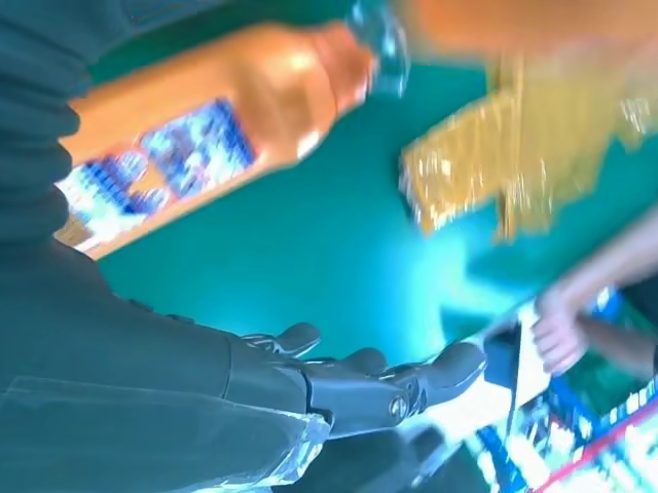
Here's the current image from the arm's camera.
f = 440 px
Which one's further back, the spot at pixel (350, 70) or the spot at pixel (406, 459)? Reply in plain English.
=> The spot at pixel (406, 459) is further.
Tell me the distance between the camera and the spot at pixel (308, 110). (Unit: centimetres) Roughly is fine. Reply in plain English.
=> Around 24 cm.
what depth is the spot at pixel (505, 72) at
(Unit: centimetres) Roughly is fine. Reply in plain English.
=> About 38 cm from the camera.
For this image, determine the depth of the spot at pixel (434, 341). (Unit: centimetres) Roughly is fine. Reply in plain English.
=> Close to 64 cm.
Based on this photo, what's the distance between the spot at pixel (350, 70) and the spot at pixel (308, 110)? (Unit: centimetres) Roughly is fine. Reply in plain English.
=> Around 4 cm, point to point.
